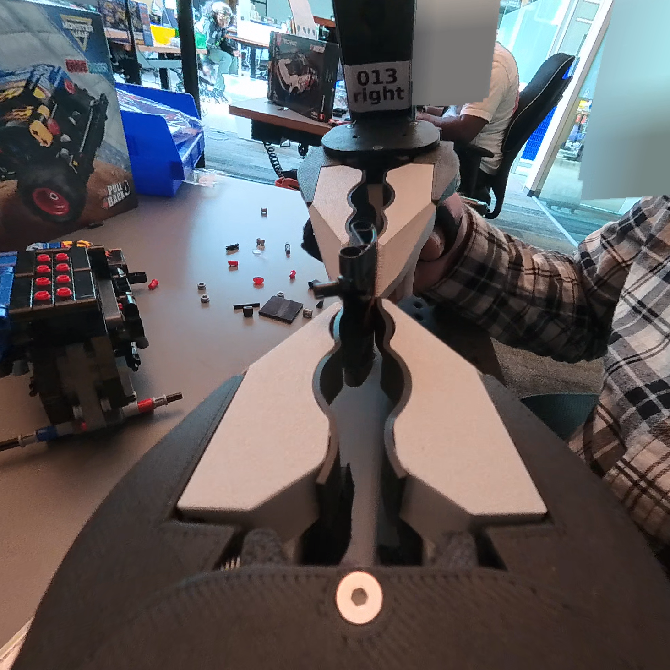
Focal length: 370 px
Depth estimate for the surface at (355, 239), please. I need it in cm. about 15.2 centimeters
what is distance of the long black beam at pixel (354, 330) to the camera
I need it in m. about 0.132 meters
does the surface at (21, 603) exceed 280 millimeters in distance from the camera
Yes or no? no
